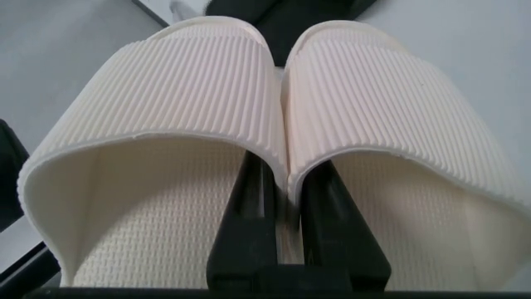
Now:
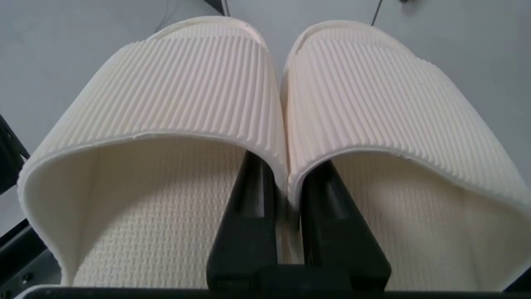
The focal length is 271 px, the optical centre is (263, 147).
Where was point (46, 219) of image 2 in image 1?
on the gripper
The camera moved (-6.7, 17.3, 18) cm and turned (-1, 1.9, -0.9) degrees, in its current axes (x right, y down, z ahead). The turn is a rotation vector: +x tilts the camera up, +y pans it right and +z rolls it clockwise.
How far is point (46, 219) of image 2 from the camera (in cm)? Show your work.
Match in image 1: it moves with the camera, so can't triangulate
Depth ~ 11.2 cm
